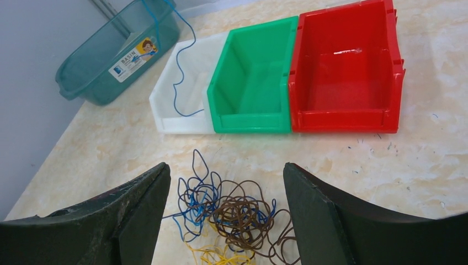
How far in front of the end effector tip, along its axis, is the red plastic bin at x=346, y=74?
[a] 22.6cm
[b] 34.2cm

a

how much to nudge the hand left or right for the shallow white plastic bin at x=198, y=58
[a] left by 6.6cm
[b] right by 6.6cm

a

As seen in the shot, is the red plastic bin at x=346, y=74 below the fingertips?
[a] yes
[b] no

b

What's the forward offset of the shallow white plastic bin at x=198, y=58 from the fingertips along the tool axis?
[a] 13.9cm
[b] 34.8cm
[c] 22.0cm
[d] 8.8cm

b

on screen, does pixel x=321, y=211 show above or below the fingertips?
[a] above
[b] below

b

